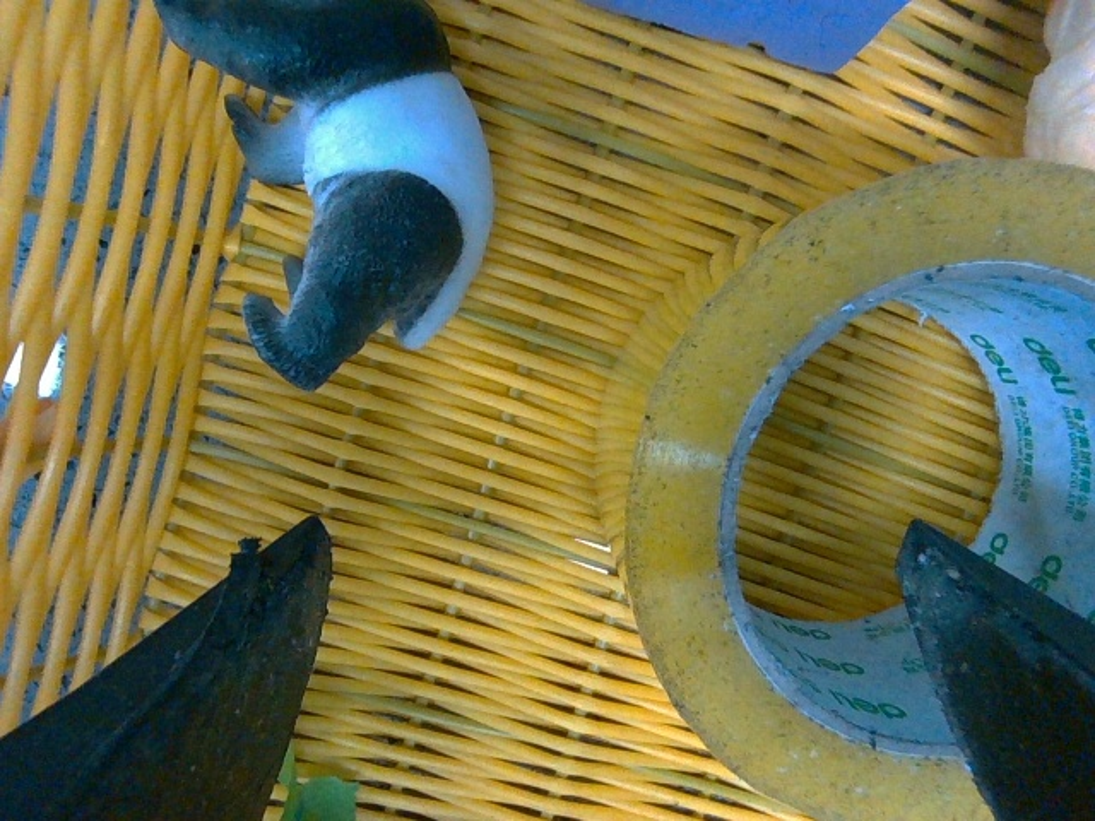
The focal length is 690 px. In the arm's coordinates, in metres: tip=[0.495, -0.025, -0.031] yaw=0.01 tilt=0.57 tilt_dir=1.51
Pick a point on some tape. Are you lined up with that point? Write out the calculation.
Tape: pixel (676, 515)
Going straight down, the gripper lands at: (614, 543)
Offset right in the picture ≈ 0.009 m
Offset up in the picture ≈ 0.004 m
Picture right, in the arm's axes = (cos(yaw), sin(yaw)) = (cos(0.01), sin(0.01)) = (1.000, 0.010)
Picture up, in the arm's axes = (-sin(yaw), cos(yaw)) = (-0.010, 1.000)
Move = offset right × picture right + offset up × picture up = 0.009 × (1.000, 0.010) + 0.004 × (-0.010, 1.000) = (0.009, 0.004) m
Target = tip + move = (0.495, -0.025) + (0.009, 0.004) = (0.504, -0.021) m
Length of the move = √(0.009² + 0.004²) = 0.010 m
Lined up (within 0.02 m)? 0.010 < 0.02, so yes
